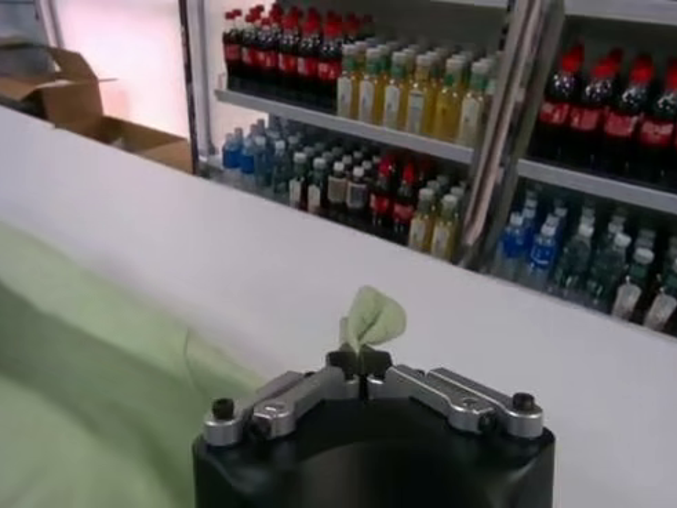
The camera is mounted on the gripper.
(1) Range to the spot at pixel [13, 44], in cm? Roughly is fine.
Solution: 276 centimeters
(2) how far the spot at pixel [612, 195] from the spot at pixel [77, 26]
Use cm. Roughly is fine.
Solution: 291 centimeters
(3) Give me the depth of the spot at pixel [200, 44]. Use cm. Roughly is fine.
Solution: 220 centimeters
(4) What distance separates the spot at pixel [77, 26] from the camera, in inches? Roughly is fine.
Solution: 104 inches
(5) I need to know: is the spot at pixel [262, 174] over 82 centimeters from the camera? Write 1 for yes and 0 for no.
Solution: 1
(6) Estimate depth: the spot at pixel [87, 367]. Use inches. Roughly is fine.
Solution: 12 inches
